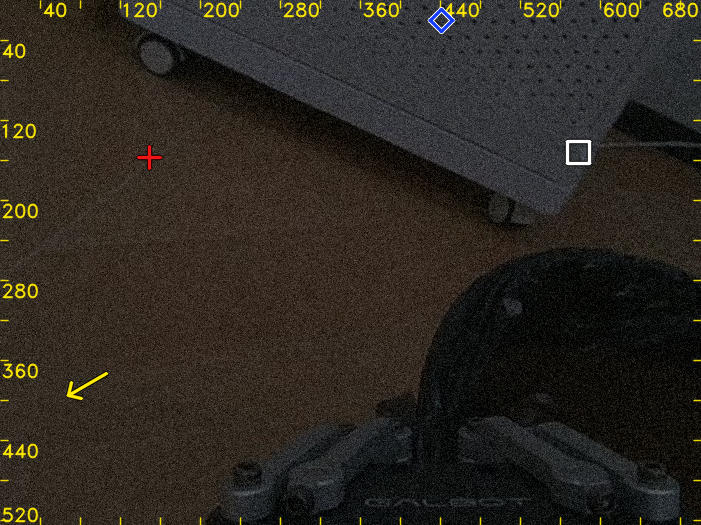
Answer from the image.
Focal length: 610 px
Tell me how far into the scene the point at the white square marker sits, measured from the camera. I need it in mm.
635 mm
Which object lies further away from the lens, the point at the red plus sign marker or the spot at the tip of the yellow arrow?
the point at the red plus sign marker
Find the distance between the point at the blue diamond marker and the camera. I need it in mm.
600 mm
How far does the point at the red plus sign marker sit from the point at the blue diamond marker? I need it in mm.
329 mm
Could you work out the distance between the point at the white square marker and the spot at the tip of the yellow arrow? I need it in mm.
528 mm
